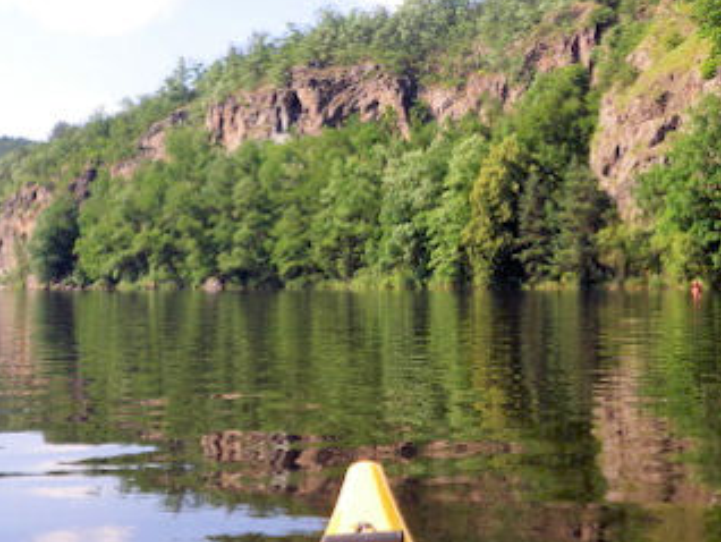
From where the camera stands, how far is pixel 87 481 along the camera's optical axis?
18495 millimetres

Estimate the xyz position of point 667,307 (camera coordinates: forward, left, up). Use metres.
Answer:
(68.34, -18.93, -2.26)

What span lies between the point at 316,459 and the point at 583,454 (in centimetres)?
450

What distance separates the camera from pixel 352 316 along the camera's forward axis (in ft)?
231

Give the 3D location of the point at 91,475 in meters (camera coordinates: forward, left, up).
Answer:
(19.06, 4.39, -3.34)

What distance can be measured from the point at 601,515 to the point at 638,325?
37.6m

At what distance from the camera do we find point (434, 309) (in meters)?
75.4

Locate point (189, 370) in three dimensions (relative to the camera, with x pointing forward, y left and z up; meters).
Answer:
(35.49, 5.26, -3.07)

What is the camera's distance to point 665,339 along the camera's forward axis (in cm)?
4221

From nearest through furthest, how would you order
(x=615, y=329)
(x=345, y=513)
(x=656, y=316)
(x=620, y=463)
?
1. (x=345, y=513)
2. (x=620, y=463)
3. (x=615, y=329)
4. (x=656, y=316)

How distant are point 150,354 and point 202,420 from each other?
1906 centimetres

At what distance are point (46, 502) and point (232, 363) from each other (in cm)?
2021

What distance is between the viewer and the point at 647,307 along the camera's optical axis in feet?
228

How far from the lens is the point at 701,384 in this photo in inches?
1071

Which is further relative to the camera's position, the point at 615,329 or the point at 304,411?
the point at 615,329

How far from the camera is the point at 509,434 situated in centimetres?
2098

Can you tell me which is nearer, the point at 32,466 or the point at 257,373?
the point at 32,466

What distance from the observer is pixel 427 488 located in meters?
16.6

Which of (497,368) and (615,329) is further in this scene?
(615,329)

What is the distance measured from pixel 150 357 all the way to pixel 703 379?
21101 mm

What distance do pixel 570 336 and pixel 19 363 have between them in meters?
20.7

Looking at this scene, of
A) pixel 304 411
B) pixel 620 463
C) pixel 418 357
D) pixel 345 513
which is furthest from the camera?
pixel 418 357

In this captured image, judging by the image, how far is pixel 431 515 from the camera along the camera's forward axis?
49.3 feet
